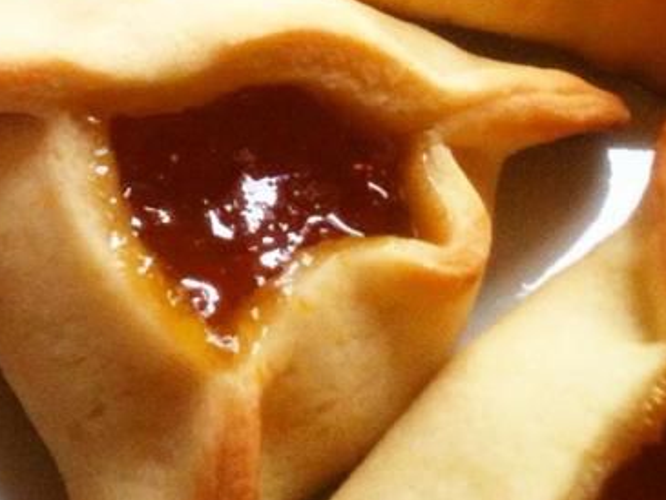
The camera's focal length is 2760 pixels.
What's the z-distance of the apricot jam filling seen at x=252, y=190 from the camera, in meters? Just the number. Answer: 0.236
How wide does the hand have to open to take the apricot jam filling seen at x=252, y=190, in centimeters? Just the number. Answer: 2.4
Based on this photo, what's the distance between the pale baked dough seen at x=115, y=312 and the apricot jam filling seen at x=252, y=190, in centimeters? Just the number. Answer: 1.6
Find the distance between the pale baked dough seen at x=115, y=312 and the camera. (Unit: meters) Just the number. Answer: 0.230
